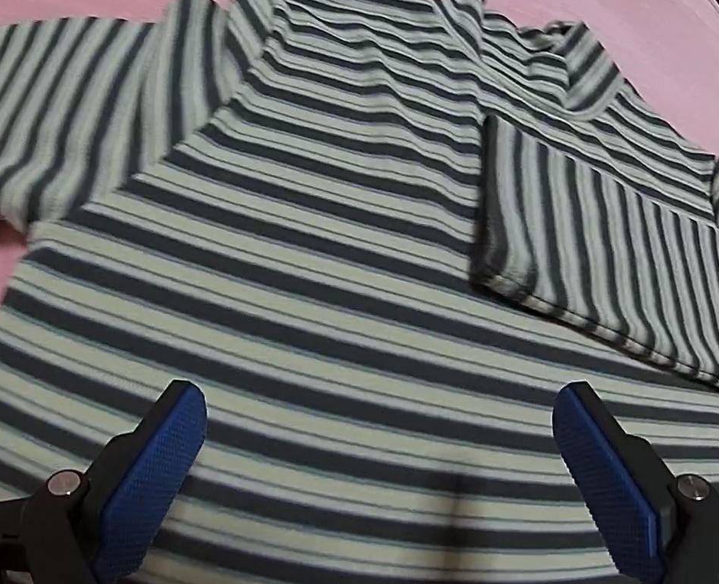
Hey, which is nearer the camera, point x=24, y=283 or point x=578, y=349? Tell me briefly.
point x=24, y=283

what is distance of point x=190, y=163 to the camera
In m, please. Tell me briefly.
0.169 metres, roughly.

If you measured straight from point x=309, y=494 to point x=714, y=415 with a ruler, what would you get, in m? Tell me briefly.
~0.203 metres

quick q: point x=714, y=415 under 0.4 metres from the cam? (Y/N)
Y

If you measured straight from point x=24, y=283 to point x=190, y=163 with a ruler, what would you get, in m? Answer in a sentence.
They're about 0.078 metres apart.

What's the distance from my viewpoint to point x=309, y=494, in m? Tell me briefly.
Estimated at 0.132 metres.

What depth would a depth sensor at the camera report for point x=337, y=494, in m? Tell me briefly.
0.134 metres or so.

